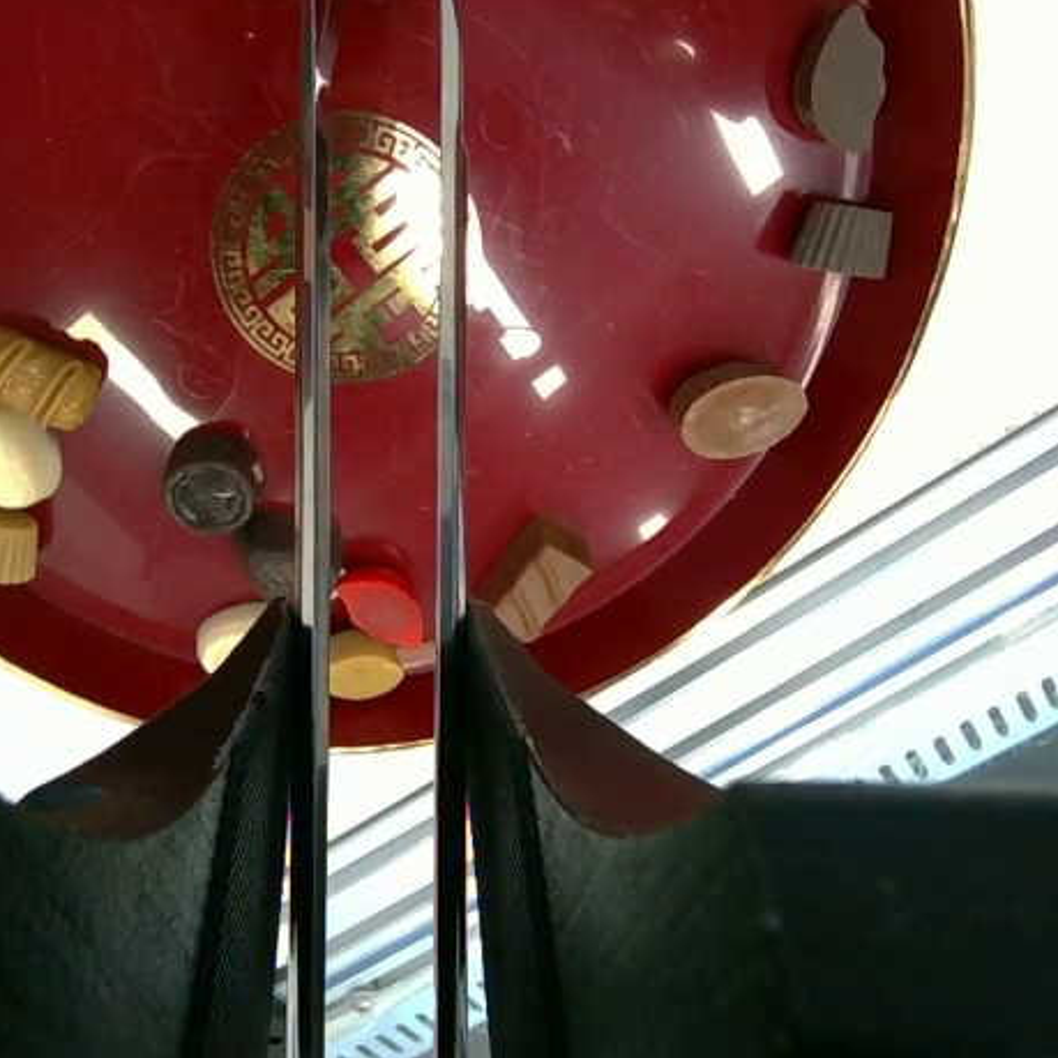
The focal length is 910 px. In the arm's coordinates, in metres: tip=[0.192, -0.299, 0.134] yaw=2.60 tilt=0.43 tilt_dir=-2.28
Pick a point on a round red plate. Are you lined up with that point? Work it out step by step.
Round red plate: at (628, 231)
Spot straight below the gripper: (350, 394)
Gap right in the image: about 0.074 m
Gap up in the image: about 0.044 m
Image right, in the arm's axes = (cos(yaw), sin(yaw)) = (cos(2.60), sin(2.60)) = (-0.857, 0.516)
Image up, in the arm's axes = (-sin(yaw), cos(yaw)) = (-0.516, -0.857)
Move = gap right * image right + gap up * image up = 0.074 * (-0.857, 0.516) + 0.044 * (-0.516, -0.857) = (-0.086, 0.000) m
Goal = tip + move = (0.192, -0.299) + (-0.086, 0.000) = (0.106, -0.299) m
Length of the move = sqrt((-0.086)^2 + 0.000^2) = 0.086 m
Lined up (within 0.02 m)? 0.086 >= 0.02, so no
